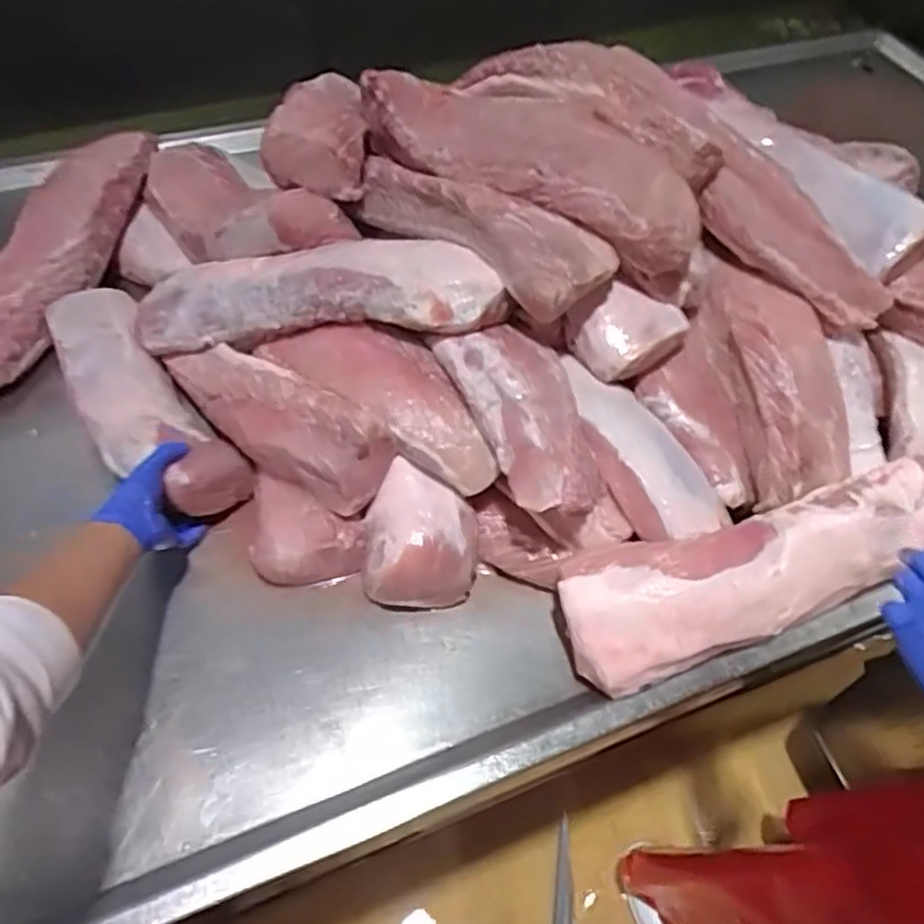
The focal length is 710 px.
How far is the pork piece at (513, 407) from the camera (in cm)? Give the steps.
Edge pixels: (483, 330), (583, 511)
True size: about 22.1 cm
Size in the image = sqrt((583 - 483)^2 + (511 - 330)^2) = 207 px
Depth = focal length * true size / size in the image = 710 * 22.1 / 207 = 75.8 cm
